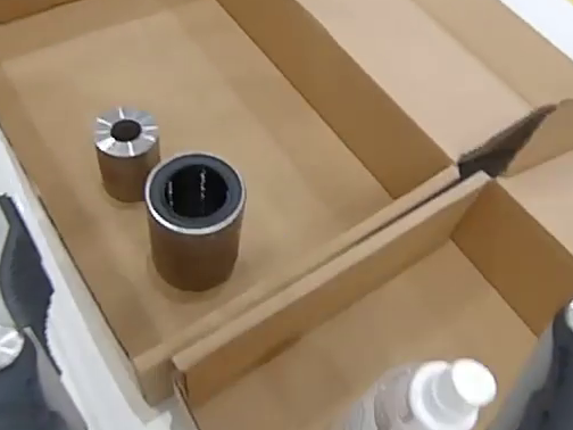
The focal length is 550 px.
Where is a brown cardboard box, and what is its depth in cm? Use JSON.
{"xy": [289, 31], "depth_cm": 40.8}
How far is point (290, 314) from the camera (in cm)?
27.3
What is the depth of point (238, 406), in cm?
28.8
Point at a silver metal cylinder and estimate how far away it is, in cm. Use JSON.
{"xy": [127, 134], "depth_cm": 33.0}
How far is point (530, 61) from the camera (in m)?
0.495
